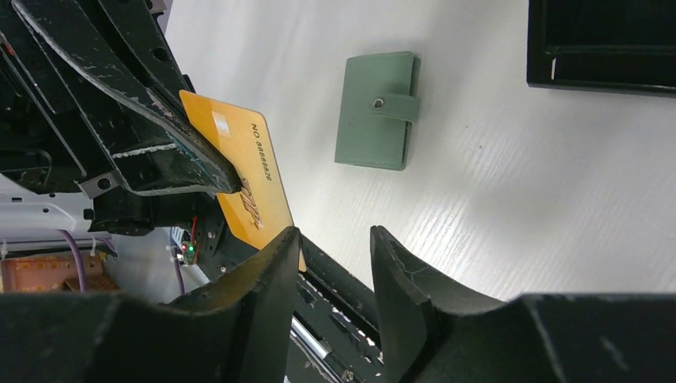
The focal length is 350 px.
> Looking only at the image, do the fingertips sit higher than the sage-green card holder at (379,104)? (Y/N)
N.
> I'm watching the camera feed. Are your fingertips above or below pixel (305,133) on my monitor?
The fingertips appear below pixel (305,133) in the picture.
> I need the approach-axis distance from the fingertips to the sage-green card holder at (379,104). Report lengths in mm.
Around 173 millimetres to go.
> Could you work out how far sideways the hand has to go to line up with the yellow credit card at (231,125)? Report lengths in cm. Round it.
Estimate: 4 centimetres left.
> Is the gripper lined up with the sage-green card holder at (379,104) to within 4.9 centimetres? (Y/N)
N
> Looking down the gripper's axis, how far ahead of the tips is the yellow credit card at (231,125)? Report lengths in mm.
Close to 20 millimetres.
